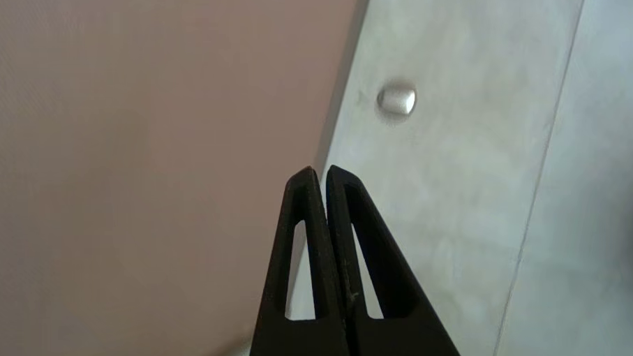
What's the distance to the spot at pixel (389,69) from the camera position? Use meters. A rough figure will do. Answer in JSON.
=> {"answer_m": 0.72}
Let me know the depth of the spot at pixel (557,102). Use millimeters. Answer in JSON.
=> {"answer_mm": 675}
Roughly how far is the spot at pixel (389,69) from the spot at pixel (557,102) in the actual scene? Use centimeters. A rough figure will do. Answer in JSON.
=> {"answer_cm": 24}
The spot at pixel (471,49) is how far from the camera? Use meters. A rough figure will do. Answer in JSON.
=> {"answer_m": 0.71}
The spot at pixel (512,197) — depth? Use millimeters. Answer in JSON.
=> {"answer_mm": 660}
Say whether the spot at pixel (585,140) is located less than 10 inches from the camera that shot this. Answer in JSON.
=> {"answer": false}
